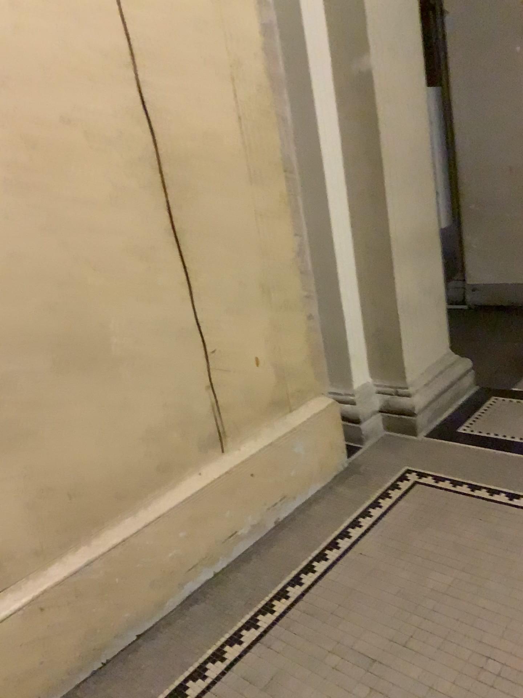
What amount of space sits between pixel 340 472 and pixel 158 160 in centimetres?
166

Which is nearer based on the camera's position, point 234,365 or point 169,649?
point 169,649

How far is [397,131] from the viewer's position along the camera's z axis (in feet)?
9.56

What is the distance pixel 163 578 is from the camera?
205 centimetres

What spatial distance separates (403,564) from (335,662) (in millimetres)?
486

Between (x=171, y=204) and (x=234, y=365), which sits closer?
(x=171, y=204)

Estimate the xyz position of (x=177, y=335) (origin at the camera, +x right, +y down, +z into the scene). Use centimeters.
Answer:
(-30, -2, 211)

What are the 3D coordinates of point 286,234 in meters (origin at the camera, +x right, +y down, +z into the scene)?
(0.11, -0.46, 2.49)

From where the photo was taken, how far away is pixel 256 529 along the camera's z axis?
2.39 metres

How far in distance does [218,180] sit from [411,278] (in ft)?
4.38

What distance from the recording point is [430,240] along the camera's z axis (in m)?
3.27

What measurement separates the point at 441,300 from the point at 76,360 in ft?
7.71

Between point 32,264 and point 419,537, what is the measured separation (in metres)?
1.68

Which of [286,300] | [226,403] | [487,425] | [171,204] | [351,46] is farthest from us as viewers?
[487,425]

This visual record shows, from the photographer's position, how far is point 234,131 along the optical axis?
89.1 inches

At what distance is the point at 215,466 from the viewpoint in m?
2.25

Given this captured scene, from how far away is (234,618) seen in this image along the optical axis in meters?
1.96

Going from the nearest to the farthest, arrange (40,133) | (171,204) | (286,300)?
(40,133)
(171,204)
(286,300)

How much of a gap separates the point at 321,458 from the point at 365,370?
2.14 feet

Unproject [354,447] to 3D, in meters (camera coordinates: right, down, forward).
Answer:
(0.48, 0.55, 2.99)

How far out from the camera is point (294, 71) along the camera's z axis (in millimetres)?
2742

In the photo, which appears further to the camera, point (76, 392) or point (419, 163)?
point (419, 163)

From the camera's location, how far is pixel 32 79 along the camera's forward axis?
1.66 meters
